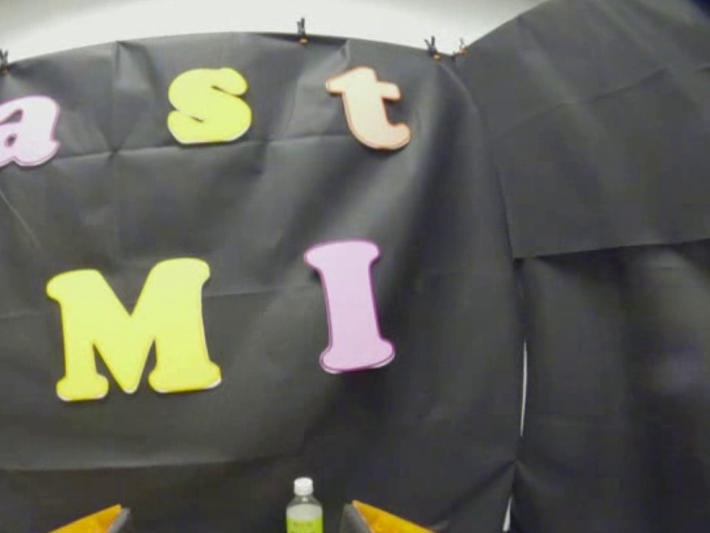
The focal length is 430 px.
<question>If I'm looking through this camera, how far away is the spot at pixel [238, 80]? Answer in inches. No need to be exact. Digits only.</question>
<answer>39</answer>
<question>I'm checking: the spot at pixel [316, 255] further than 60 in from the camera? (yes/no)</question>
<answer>no</answer>
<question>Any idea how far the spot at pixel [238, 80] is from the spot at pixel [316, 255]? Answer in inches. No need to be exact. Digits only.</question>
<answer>22</answer>
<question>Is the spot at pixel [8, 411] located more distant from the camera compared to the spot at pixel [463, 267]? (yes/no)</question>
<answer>no</answer>
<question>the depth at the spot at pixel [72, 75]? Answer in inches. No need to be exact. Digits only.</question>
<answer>32</answer>
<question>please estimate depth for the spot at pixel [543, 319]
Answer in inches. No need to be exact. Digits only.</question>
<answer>38</answer>
